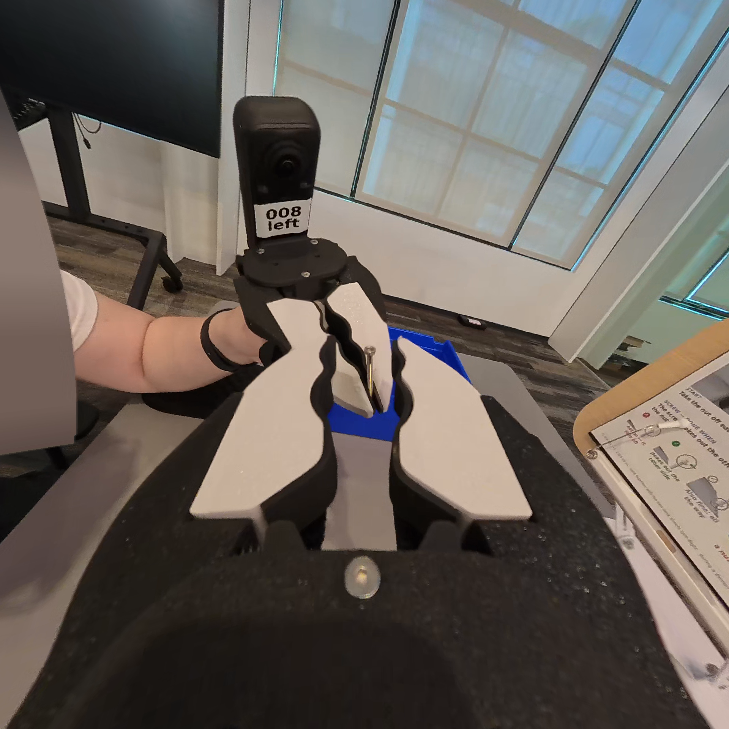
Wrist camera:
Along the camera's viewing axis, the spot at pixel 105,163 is 2.3 m out.
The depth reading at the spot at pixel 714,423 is 0.3 m.
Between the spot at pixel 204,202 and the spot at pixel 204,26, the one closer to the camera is the spot at pixel 204,26.
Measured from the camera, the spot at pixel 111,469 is 0.3 m away.
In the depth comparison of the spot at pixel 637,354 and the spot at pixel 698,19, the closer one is the spot at pixel 698,19.
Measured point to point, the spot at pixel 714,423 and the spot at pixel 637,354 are 4.2 m apart.
